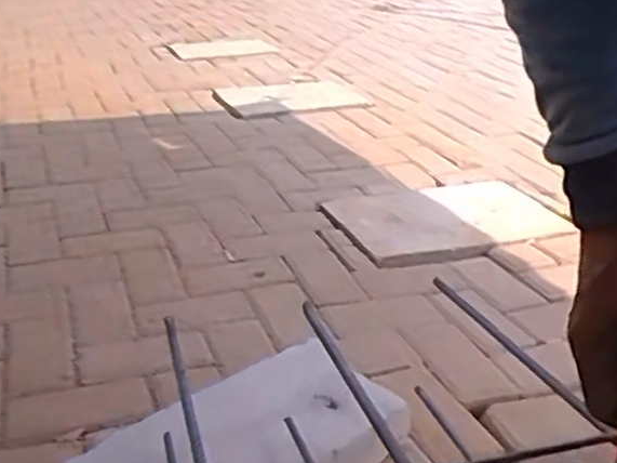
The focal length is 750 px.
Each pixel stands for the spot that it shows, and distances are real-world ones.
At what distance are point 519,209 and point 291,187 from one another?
53.5cm

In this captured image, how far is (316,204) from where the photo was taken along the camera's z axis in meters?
1.76

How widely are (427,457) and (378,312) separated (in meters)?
0.37

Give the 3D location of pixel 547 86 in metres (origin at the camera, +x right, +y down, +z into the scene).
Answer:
(0.128, -0.078, 0.410)

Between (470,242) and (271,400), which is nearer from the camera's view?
(271,400)

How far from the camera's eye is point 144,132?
7.350 ft

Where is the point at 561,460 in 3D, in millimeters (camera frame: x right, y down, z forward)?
(336, 305, 1028)

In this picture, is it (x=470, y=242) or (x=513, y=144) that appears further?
(x=513, y=144)

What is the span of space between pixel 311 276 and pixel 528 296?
0.40 meters

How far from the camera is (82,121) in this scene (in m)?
2.30

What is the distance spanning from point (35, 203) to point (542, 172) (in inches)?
49.26

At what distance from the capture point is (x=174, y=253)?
4.962 ft

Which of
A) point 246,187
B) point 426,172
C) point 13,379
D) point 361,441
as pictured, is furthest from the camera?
point 426,172

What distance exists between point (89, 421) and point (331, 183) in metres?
0.98

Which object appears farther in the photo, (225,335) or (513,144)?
(513,144)

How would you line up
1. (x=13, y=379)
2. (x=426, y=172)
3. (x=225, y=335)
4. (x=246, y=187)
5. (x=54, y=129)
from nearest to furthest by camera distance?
1. (x=13, y=379)
2. (x=225, y=335)
3. (x=246, y=187)
4. (x=426, y=172)
5. (x=54, y=129)

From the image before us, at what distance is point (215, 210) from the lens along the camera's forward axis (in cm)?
166.9

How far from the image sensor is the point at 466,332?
1295mm

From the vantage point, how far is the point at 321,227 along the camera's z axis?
1.67 m

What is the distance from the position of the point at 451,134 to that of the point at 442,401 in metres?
1.28

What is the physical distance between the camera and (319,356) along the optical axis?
1.05 m

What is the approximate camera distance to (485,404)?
112.4 centimetres

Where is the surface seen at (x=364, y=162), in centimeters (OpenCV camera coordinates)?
(15.0, -18.5, 202.8)
